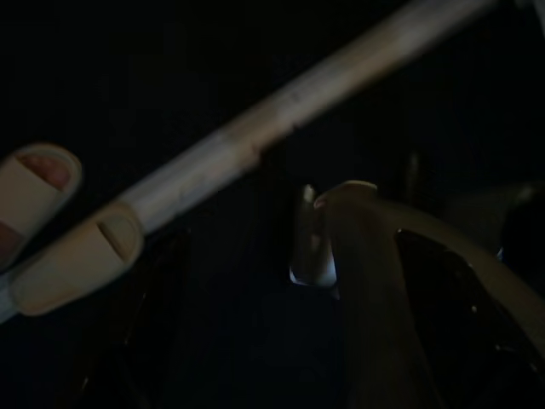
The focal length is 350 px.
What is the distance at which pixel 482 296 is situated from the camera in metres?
0.07

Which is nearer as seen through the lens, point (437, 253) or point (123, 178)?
point (437, 253)

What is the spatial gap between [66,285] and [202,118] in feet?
1.06

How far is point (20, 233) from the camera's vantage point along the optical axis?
487mm

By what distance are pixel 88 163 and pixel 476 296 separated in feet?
1.88

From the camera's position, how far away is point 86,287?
0.51 m

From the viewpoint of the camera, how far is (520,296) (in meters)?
0.12

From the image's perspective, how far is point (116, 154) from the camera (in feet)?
1.77

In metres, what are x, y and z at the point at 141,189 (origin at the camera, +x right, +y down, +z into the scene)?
(-0.214, -0.020, 0.552)

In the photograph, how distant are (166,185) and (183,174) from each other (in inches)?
1.28

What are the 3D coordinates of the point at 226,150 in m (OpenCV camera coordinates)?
(-0.082, -0.085, 0.570)

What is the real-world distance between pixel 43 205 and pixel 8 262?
9.2 cm

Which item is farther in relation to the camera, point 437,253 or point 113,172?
point 113,172

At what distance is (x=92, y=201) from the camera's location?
0.54 m

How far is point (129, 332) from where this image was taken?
67mm

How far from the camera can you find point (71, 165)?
0.53 metres

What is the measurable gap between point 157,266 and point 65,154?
1.763ft

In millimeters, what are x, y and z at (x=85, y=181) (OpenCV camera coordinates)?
(-296, -33, 536)

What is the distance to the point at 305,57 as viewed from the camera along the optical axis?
576 millimetres

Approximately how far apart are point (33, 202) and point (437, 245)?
556 millimetres

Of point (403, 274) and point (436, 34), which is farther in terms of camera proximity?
point (436, 34)
